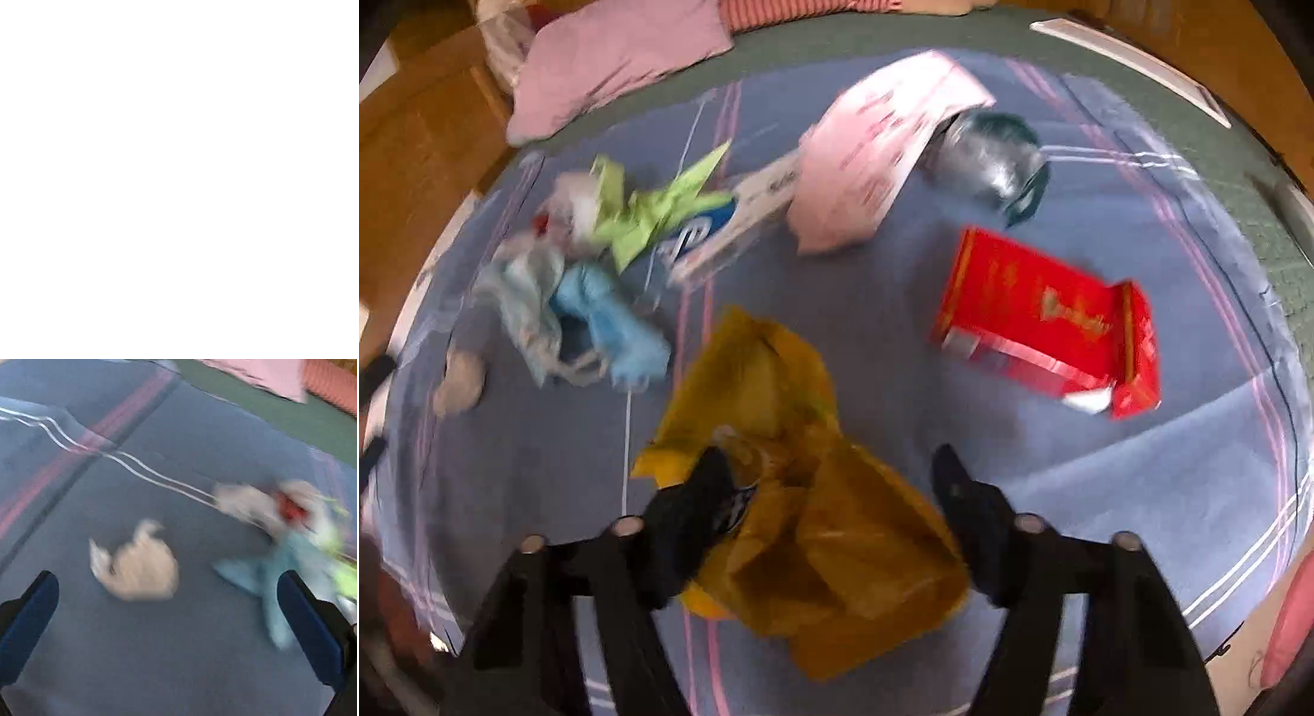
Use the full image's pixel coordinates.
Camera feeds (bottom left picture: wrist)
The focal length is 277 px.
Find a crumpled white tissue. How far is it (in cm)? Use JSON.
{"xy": [137, 567], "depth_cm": 18.2}
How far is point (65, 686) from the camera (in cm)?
13.3
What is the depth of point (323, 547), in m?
0.237
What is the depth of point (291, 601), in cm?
9.6
